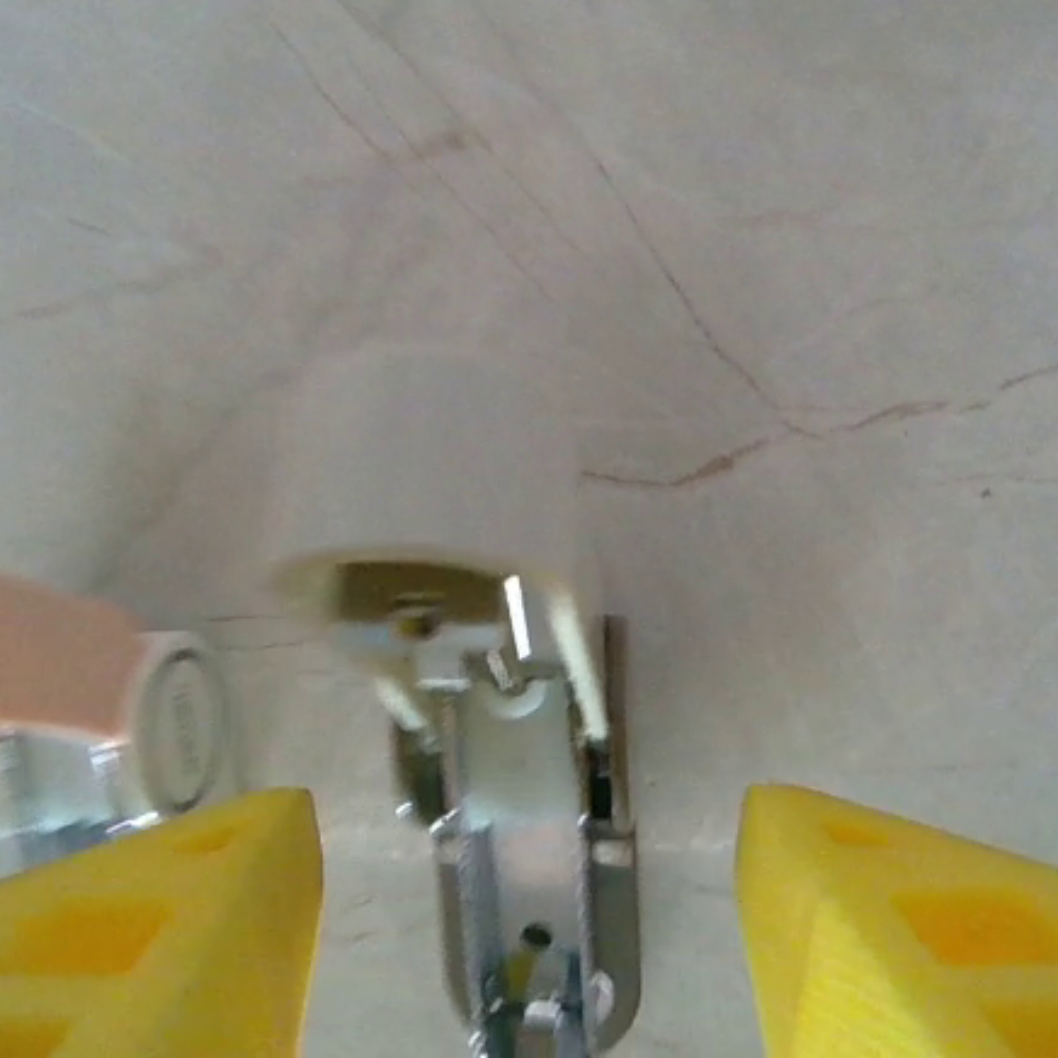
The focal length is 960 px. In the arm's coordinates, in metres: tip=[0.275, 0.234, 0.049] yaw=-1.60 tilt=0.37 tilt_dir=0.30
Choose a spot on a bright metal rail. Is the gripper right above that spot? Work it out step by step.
Bright metal rail: pixel (532, 731)
Going straight down, the gripper lands at: (541, 763)
Error right in the image ≈ -0.001 m
Error up in the image ≈ 0.004 m
Image right, in the arm's axes = (cos(yaw), sin(yaw)) = (cos(-1.60), sin(-1.60)) = (-0.029, -1.000)
Image up, in the arm's axes = (-sin(yaw), cos(yaw)) = (1.000, -0.029)
Move = error right * image right + error up * image up = -0.001 * (-0.029, -1.000) + 0.004 * (1.000, -0.029) = (0.004, 0.001) m
New position = tip + move = (0.275, 0.234) + (0.004, 0.001) = (0.279, 0.235) m
Distance to move = sqrt(0.004^2 + 0.001^2) = 0.004 m
Lined up (within 0.02 m)? 0.004 < 0.02, so yes
